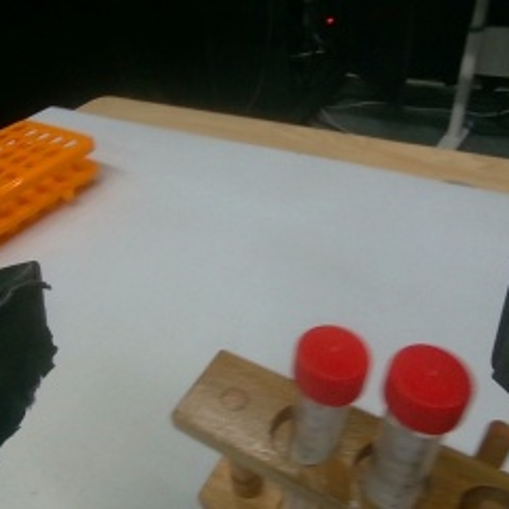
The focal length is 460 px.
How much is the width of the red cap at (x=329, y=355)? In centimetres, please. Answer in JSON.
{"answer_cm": 1.9}

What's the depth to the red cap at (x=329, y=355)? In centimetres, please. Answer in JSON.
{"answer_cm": 12.4}

